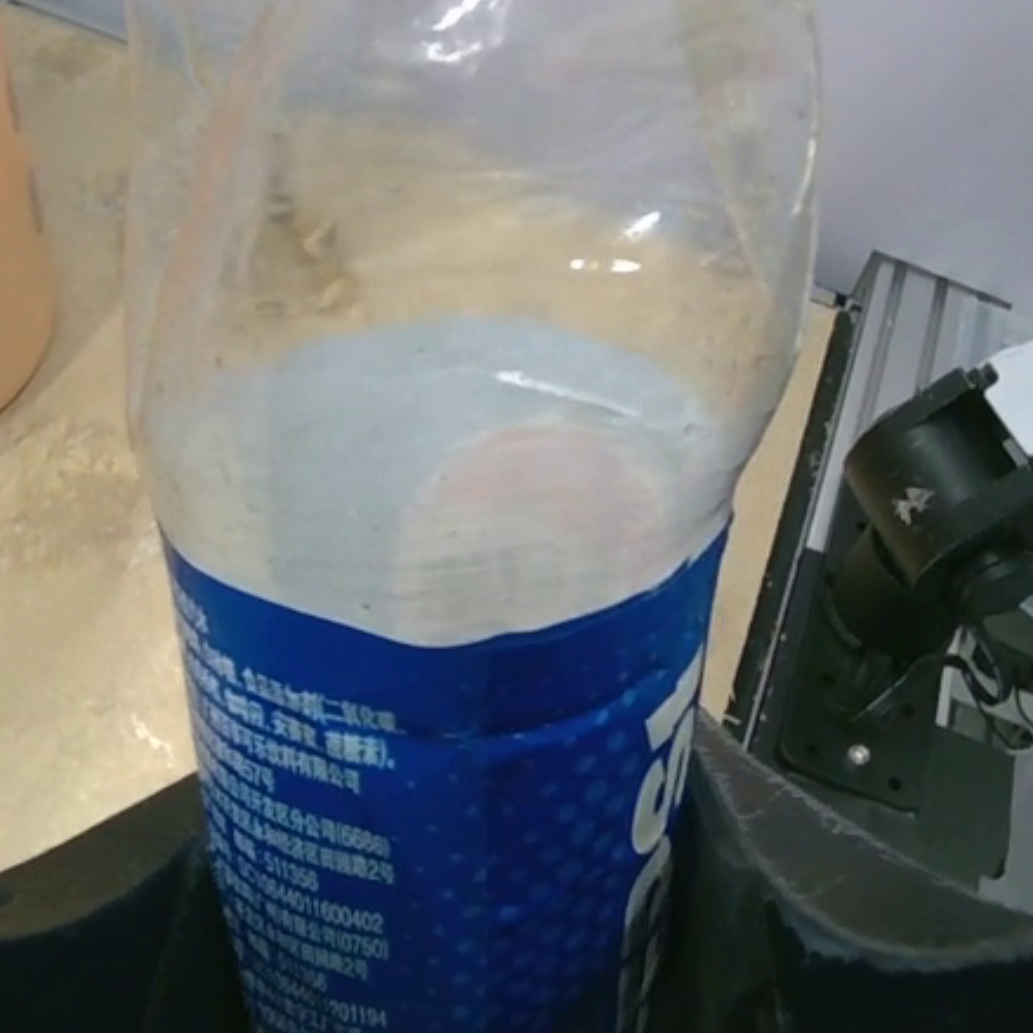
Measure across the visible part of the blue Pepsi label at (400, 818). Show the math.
Physical size ≈ 4.1 cm
Opposite edges: (209, 823), (676, 813)
Apparent size = √((676 - 209)² + (823 - 813)²) = 467 px
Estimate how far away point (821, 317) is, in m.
0.667
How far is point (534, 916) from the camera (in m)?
0.085
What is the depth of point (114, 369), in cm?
54.4
